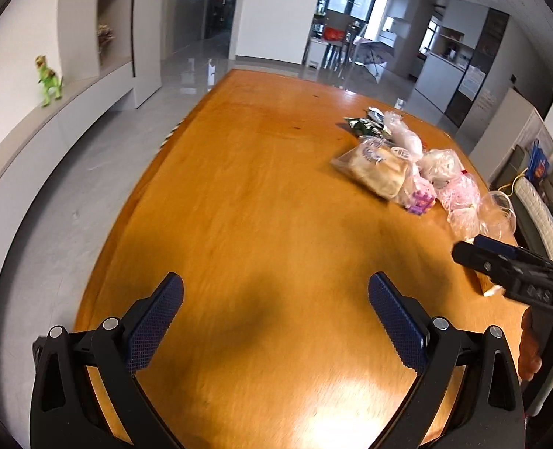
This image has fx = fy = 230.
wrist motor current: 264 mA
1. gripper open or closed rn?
Open
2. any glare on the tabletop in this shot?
Yes, there's a bright reflection on the tabletop near the bottom of the frame.
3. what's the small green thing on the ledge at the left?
It's a small green figurine.
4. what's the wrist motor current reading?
264 mA
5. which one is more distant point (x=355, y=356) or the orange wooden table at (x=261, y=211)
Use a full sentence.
Out of point (x=355, y=356) and the orange wooden table at (x=261, y=211), the one further from the camera is the orange wooden table at (x=261, y=211).
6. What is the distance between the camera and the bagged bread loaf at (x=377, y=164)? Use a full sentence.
From where the picture was taken, the bagged bread loaf at (x=377, y=164) is about 25.2 cm away.
